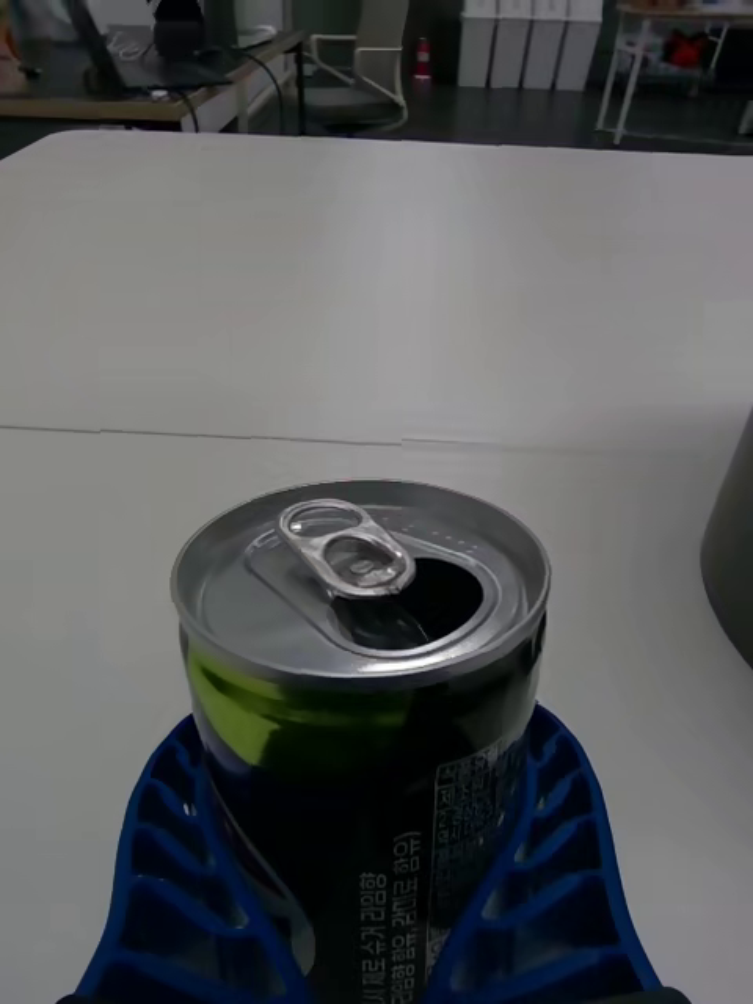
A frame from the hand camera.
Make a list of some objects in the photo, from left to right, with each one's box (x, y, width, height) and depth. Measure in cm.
- white table: [0, 136, 753, 868]; 37.2 cm
- wooden desk: [0, 31, 306, 104]; 120.0 cm
- office chair: [306, 0, 103, 135]; 250.0 cm
- red object: [414, 38, 17, 44]; 415.2 cm
- red object: [664, 30, 45, 39]; 371.7 cm

